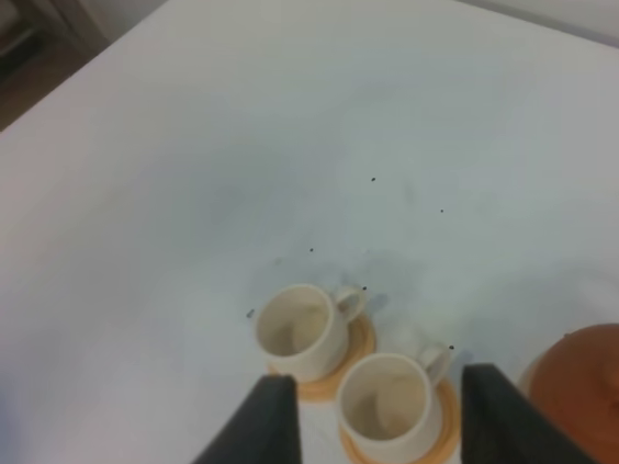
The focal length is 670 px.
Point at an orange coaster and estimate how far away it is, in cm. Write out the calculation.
Pixel: (321, 389)
Edges: (307, 401), (372, 326)
Size in the image = sqrt((372 - 307)^2 + (401 - 326)^2) = 99 px
Actual size ≈ 6.6 cm
Distance from the camera = focal length * actual size / size in the image = 670 * 6.6 / 99 = 44.7 cm
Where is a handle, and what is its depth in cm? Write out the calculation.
Pixel: (349, 307)
Edges: (343, 287), (358, 315)
Size in the image = sqrt((358 - 343)^2 + (315 - 287)^2) = 32 px
Actual size ≈ 2.2 cm
Distance from the camera = focal length * actual size / size in the image = 670 * 2.2 / 32 = 46.1 cm
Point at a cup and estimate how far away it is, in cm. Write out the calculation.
Pixel: (303, 324)
Edges: (262, 309), (348, 343)
Size in the image = sqrt((348 - 262)^2 + (343 - 309)^2) = 92 px
Actual size ≈ 6.2 cm
Distance from the camera = focal length * actual size / size in the image = 670 * 6.2 / 92 = 45.2 cm
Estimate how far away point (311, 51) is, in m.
0.650
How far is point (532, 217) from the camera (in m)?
0.454
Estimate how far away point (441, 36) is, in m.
0.606
